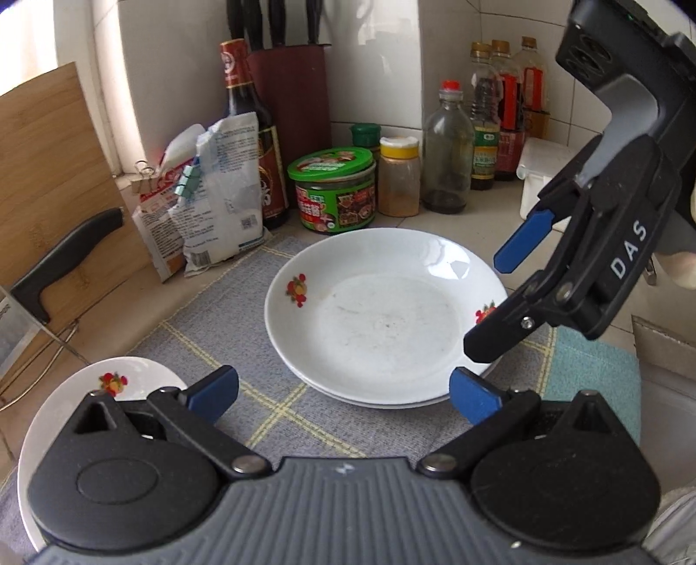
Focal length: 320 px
> what is distance of pixel <450, 59> to the camera
about 0.347m
> How far does pixel <594, 271> lie from the point of view of this shot?
about 0.076m
> At what distance from the camera does pixel <391, 203> appear?
about 0.396m
> Ranking pixel <373, 400> and pixel <133, 54> by distance from the camera, which comes out farther?
pixel <133, 54>
> Is pixel <539, 253> less than 0.8m out from the lens? Write 1 for yes and 0 for no.
1
> At what distance from the camera does pixel <543, 294> appear?
about 0.102m
